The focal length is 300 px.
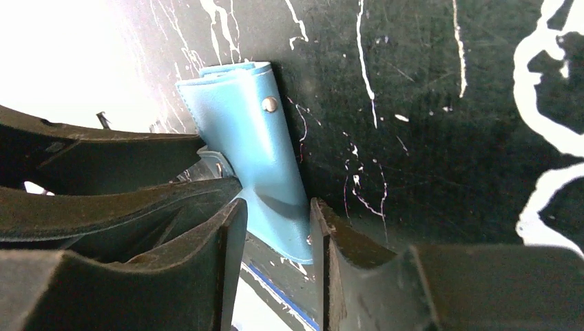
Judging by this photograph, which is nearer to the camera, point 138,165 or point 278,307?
point 138,165

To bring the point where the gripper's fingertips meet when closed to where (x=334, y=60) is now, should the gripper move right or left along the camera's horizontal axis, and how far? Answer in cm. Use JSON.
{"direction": "right", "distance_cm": 2.2}

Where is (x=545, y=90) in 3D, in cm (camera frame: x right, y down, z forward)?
(5.3, -1.6, 6.2)

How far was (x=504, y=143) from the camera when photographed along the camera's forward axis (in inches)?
2.86

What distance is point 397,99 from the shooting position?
0.293 ft

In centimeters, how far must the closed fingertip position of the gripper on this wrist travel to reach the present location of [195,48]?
10.1

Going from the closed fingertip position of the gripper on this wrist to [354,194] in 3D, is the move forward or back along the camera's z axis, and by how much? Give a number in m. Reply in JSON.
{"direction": "back", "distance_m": 0.023}

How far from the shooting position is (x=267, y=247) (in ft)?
0.820

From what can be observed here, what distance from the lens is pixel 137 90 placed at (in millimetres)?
316

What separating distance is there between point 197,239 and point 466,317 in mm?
76

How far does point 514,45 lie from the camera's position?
0.062 meters

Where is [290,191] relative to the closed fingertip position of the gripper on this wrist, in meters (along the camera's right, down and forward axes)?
(0.007, -0.007, -0.004)

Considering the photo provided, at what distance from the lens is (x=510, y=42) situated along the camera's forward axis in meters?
0.062

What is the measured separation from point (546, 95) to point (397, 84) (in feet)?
0.114

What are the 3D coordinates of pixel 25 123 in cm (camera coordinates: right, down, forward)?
(-11.6, -1.9, 12.8)

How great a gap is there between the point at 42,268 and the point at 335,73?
0.304ft

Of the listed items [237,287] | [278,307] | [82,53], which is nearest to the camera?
[278,307]

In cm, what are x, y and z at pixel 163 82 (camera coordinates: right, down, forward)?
(-10.4, -6.9, 23.8)

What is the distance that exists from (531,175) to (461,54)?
0.034 meters

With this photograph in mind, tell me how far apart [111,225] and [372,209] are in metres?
0.106

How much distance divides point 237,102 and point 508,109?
98mm

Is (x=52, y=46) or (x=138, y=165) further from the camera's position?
(x=52, y=46)

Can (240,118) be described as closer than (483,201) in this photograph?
No

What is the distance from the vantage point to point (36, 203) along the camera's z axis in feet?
0.326

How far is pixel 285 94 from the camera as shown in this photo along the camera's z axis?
0.421ft

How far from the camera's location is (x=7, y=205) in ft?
0.303

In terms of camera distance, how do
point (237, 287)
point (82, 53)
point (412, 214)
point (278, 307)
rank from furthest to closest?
point (82, 53), point (237, 287), point (278, 307), point (412, 214)
